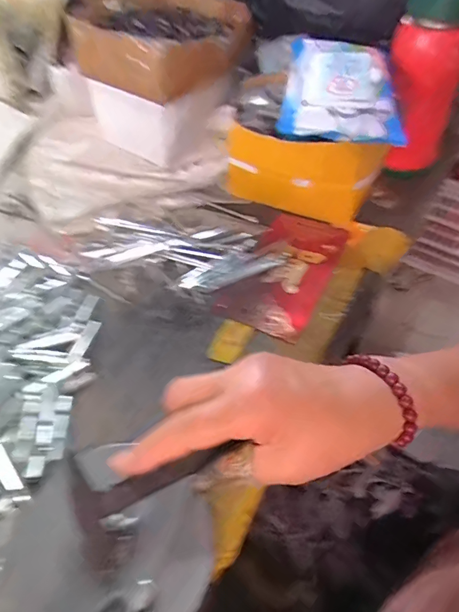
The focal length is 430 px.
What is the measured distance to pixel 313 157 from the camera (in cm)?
41.8

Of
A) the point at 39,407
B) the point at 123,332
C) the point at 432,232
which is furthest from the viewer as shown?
the point at 432,232

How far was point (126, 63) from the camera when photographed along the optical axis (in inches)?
17.76

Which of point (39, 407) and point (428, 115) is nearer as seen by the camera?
point (39, 407)

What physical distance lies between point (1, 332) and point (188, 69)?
32.3 cm

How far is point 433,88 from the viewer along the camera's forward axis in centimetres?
47.3

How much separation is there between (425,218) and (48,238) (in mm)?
1042

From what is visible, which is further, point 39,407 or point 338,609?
point 338,609

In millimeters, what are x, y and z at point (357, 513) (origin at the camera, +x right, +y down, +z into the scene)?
(131, 212, 435)

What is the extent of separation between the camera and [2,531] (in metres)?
0.284

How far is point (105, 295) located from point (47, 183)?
213mm

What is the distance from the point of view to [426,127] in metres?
0.549

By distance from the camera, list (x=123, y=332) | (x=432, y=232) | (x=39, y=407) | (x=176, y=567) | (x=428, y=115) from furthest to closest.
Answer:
1. (x=432, y=232)
2. (x=428, y=115)
3. (x=123, y=332)
4. (x=39, y=407)
5. (x=176, y=567)

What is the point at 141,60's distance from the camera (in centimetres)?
43.2

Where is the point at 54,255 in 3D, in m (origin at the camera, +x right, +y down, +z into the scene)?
(-0.184, -0.053, 0.448)

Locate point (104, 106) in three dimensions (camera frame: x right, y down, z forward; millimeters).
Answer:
(-162, -258, 550)

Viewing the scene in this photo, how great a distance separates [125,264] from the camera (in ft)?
1.435

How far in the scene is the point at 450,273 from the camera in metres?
1.273

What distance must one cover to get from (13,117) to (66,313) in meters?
0.346

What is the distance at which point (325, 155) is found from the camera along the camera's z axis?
410 millimetres

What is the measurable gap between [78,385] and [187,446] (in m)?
0.153

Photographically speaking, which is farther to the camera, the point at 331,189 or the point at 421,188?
the point at 421,188

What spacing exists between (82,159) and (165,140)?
122 millimetres
